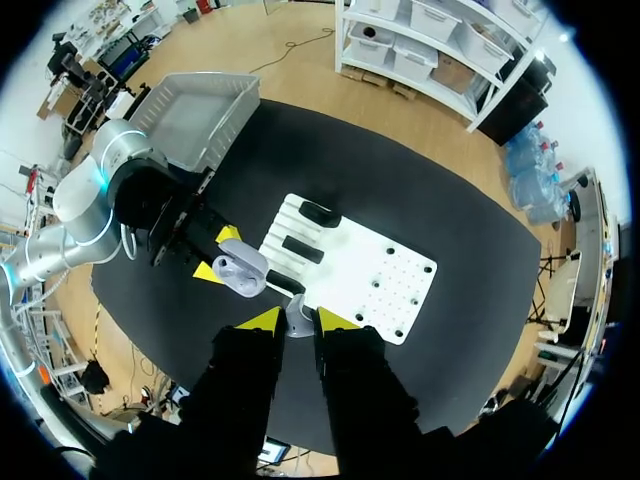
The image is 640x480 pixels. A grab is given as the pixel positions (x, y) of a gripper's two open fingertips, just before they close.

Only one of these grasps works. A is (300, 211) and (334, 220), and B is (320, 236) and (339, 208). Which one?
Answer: B

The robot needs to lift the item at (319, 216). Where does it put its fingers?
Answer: [[313, 230], [326, 205]]

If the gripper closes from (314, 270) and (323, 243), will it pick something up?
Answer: Yes

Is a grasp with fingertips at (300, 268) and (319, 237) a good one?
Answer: Yes

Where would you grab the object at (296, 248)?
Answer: [[283, 236], [327, 259]]

